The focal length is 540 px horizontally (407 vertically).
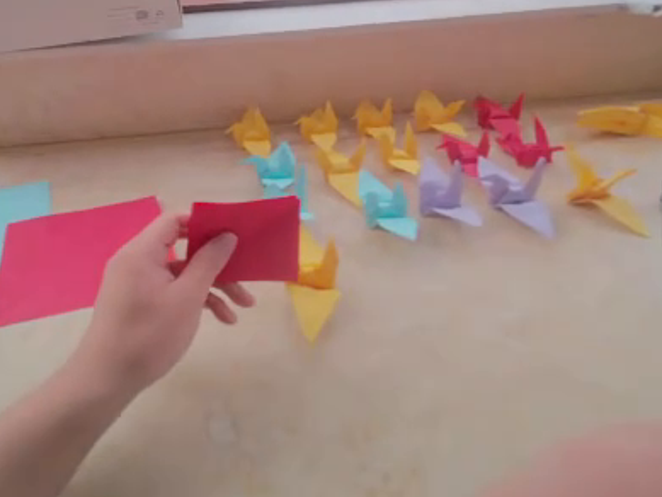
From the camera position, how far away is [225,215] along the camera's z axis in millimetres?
348

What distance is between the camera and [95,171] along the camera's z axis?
0.582m

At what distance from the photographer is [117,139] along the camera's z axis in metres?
0.659

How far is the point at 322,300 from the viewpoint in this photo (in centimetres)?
42.3

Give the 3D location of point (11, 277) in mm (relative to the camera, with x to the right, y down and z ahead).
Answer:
(-259, 37, 443)

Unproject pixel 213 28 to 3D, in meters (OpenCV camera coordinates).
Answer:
(-0.134, -0.335, 0.573)

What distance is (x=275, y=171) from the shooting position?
54.1 centimetres

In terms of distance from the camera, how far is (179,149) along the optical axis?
629mm

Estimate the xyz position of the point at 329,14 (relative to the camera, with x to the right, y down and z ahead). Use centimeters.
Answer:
(1.0, -37.7, 61.8)

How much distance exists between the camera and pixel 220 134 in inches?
25.92

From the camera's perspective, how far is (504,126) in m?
0.653

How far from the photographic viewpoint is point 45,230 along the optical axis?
1.613 feet
